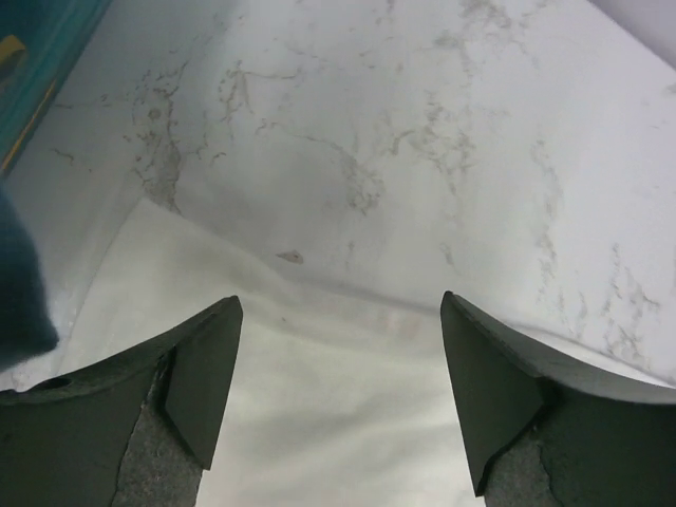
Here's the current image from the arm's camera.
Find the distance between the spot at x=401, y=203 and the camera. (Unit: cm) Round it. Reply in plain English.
The camera sees the spot at x=401, y=203 at a depth of 19 centimeters.

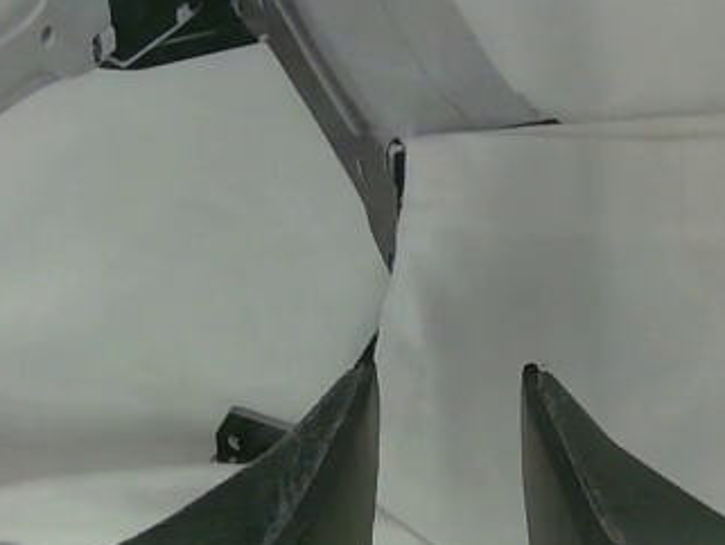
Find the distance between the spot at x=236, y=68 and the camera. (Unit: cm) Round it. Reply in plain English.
The camera sees the spot at x=236, y=68 at a depth of 19 centimeters.

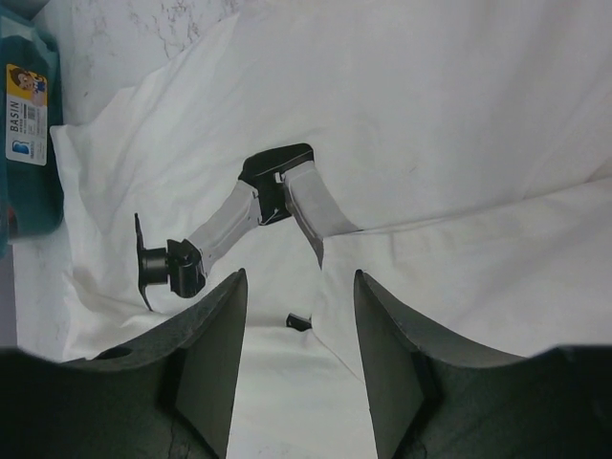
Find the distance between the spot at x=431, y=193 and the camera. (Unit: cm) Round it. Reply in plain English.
The camera sees the spot at x=431, y=193 at a depth of 24 centimeters.

